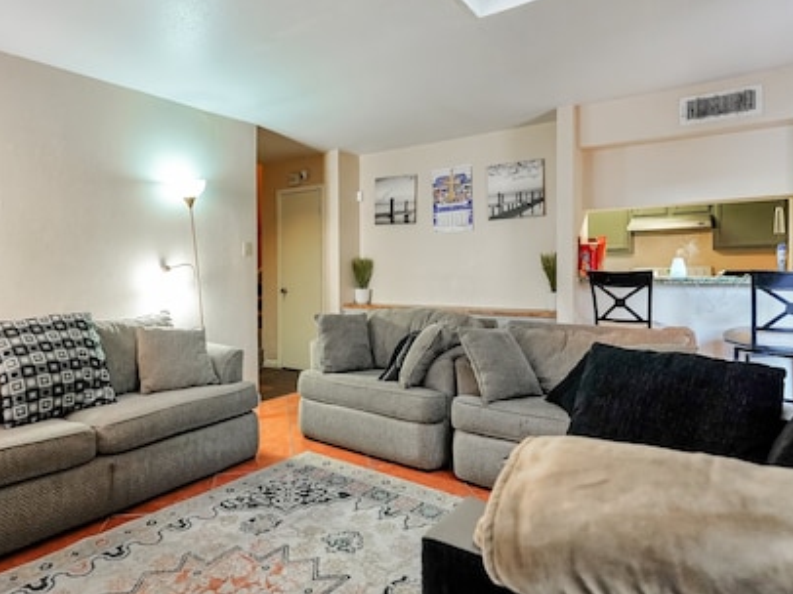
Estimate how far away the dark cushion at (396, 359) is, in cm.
326.4
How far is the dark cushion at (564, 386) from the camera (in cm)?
254.3
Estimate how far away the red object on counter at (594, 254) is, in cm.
412.5
